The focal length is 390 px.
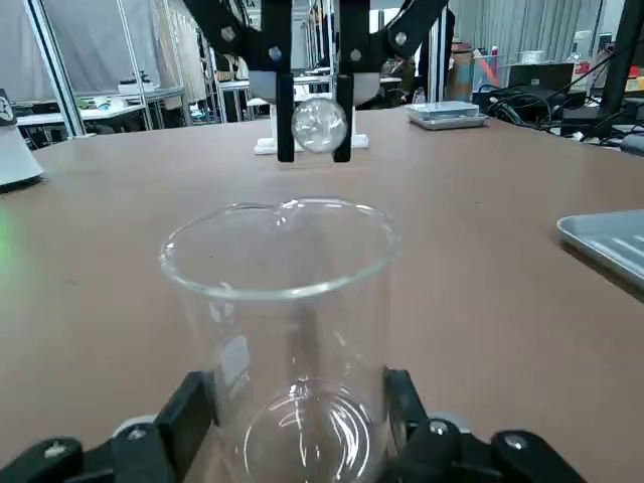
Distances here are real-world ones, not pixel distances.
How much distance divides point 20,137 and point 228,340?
0.720m

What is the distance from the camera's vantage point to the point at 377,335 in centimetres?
21.6

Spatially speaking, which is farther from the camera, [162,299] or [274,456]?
[162,299]

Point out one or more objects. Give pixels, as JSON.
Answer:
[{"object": "beaker", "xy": [283, 322]}]

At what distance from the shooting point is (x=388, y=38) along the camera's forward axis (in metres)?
0.211

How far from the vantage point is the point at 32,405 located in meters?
0.198

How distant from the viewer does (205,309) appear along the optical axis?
13.2cm

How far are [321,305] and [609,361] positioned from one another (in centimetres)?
15.7

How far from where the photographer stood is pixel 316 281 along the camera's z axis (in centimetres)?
17.3

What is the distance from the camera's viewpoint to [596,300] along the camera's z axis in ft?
0.802

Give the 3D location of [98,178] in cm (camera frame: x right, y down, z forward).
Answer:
(-39.0, -11.2, 66.9)

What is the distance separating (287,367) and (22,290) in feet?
0.928

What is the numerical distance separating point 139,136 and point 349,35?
112.6cm

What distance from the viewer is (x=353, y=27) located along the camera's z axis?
0.211 metres

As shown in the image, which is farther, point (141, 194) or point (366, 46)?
point (141, 194)

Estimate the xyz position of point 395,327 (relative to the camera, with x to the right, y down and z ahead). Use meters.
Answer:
(0.044, 0.051, 0.235)

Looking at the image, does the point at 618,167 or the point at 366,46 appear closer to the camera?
the point at 366,46

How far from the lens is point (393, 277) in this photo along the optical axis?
29.0cm
